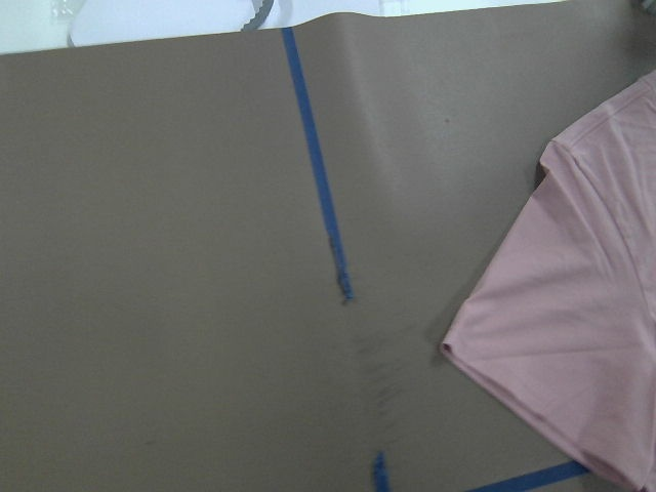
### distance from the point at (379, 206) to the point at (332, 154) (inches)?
2.3 inches.

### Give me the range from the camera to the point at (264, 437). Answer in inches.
12.5 inches.

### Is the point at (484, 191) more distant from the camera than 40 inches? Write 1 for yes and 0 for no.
0

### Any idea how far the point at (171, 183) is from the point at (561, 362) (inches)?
12.8 inches.

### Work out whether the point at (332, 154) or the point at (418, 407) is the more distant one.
The point at (332, 154).

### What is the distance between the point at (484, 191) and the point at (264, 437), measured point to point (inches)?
10.1 inches.

